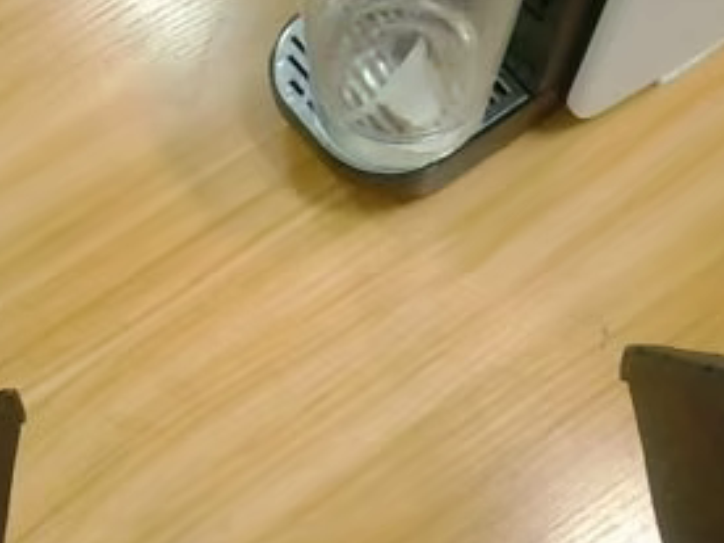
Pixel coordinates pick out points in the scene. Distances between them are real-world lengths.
distance from point (347, 226) to point (615, 423) = 12cm.
distance from point (308, 255) to point (72, 502) = 13cm.
distance from point (316, 169) to point (329, 1) = 9cm.
